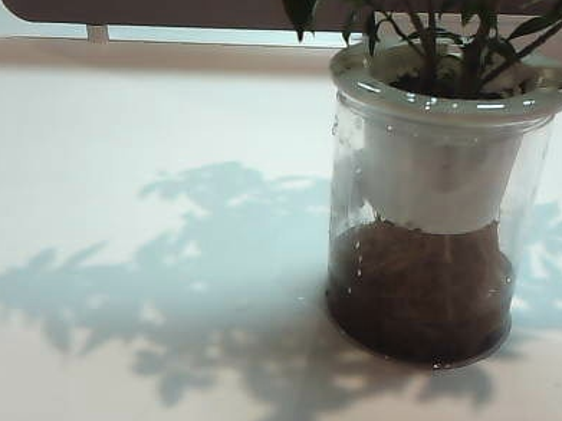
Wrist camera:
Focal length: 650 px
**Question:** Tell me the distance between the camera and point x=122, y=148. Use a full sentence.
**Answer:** Point x=122, y=148 has a depth from the camera of 53.9 cm.

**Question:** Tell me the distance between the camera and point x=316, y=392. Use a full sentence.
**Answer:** Point x=316, y=392 has a depth from the camera of 31.1 cm.

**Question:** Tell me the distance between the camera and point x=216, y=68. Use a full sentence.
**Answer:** Point x=216, y=68 has a depth from the camera of 71.6 cm.

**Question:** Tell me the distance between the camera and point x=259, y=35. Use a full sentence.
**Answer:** Point x=259, y=35 has a depth from the camera of 81.9 cm.

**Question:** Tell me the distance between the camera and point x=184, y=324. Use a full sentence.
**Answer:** Point x=184, y=324 has a depth from the camera of 35.3 cm.

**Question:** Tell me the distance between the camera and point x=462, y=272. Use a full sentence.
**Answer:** Point x=462, y=272 has a depth from the camera of 30.9 cm.

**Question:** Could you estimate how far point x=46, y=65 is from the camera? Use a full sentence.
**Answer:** The distance between the camera and point x=46, y=65 comes out to 71.4 cm.

